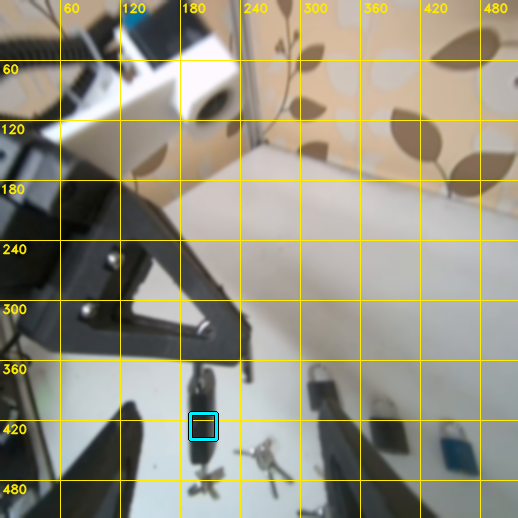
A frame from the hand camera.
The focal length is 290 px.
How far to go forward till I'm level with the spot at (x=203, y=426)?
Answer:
19 mm from the fingertips.
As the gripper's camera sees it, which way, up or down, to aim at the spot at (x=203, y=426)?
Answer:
It's down.
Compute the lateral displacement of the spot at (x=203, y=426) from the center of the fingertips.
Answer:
10 mm to the left or so.
